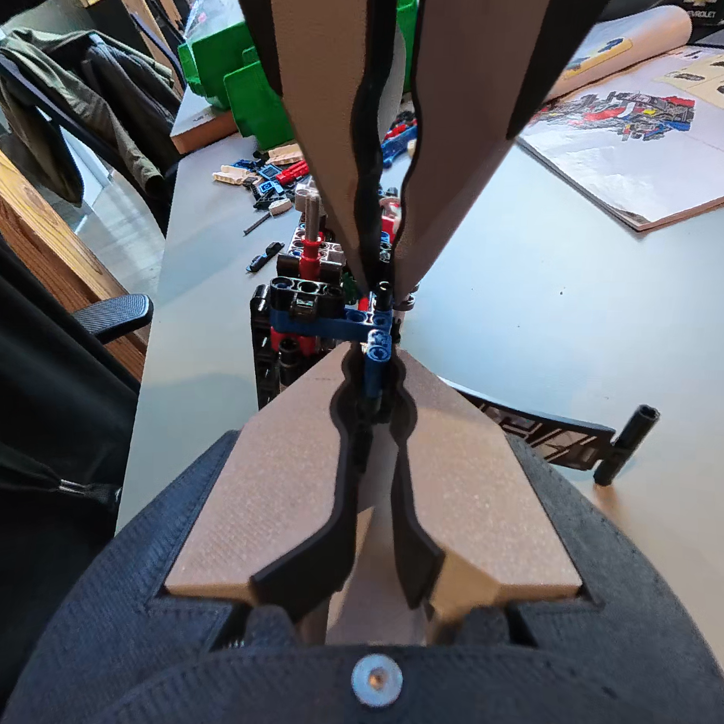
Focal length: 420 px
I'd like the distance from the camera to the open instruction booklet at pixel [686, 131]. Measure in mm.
Looks like 321 millimetres.
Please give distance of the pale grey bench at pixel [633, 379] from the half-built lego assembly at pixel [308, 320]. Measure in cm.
Roughly 15.7 centimetres.
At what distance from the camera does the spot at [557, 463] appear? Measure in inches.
That's 6.3 inches.
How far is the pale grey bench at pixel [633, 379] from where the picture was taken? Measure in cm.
Approximately 19.2 centimetres.
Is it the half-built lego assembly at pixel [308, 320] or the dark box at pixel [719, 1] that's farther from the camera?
The dark box is farther.
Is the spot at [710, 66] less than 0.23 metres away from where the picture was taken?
no
